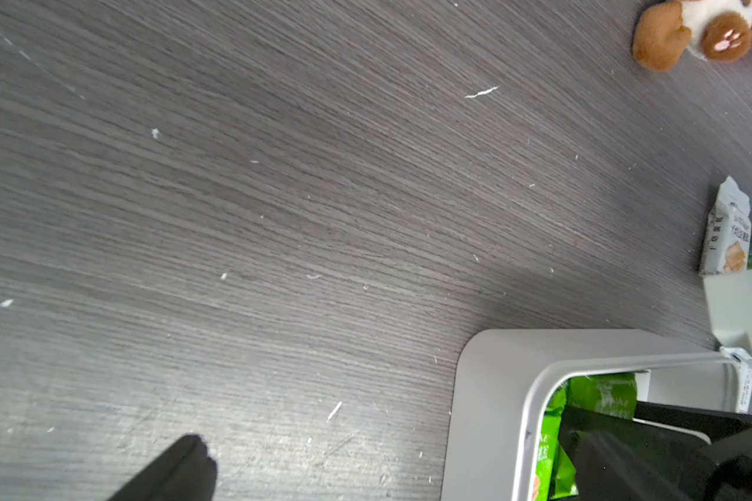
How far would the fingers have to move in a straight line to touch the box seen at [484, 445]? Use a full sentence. The box seen at [484, 445] lies roughly 0.119 meters from the fingertips.
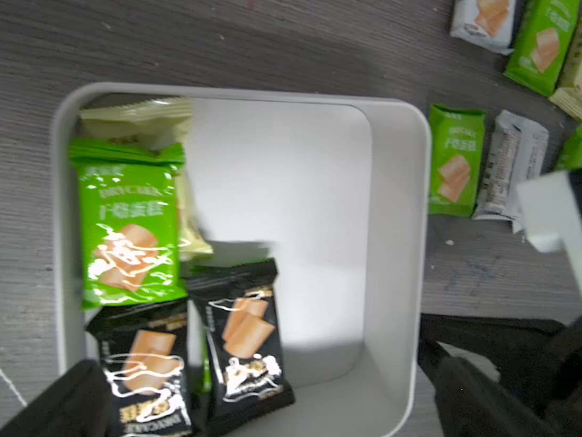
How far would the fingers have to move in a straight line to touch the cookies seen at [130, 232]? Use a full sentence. The cookies seen at [130, 232] lies roughly 0.099 meters from the fingertips.
